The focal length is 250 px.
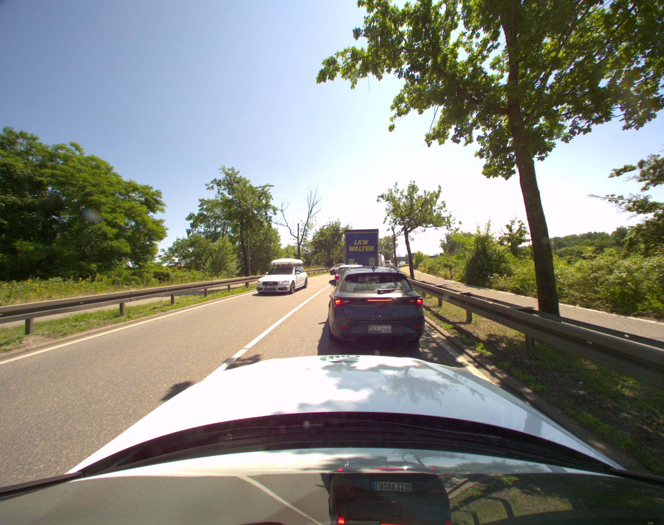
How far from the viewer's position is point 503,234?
18728 millimetres

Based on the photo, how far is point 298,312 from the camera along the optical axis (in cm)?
774

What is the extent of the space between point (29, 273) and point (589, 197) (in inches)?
1299

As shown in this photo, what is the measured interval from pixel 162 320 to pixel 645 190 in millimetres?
18994

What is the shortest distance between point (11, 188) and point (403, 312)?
86.7ft

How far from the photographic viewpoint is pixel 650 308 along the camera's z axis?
18.0 ft

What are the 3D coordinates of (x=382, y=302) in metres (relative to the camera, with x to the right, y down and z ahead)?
(0.73, 0.66, 4.01)

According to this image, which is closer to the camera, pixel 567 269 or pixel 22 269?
pixel 567 269

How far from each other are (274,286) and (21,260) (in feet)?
56.4

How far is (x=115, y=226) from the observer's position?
19.8 m

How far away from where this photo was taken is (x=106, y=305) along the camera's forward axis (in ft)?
20.9

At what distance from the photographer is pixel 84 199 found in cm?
1674

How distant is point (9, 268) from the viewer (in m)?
15.5

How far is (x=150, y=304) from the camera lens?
9.23m

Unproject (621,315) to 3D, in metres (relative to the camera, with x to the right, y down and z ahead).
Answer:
(6.45, 1.22, 5.63)

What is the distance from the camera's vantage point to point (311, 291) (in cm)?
1340

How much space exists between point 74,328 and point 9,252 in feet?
56.2

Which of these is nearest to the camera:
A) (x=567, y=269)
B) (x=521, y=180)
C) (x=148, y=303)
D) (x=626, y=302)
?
(x=521, y=180)

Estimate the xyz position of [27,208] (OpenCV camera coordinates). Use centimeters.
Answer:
(-2065, -345, 1660)

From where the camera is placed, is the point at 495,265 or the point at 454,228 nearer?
the point at 495,265

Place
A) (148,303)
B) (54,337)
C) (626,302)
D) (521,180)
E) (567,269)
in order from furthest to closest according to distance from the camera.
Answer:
1. (148,303)
2. (567,269)
3. (626,302)
4. (54,337)
5. (521,180)

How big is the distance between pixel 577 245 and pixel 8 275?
29.4 meters

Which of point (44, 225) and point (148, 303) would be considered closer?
point (148, 303)
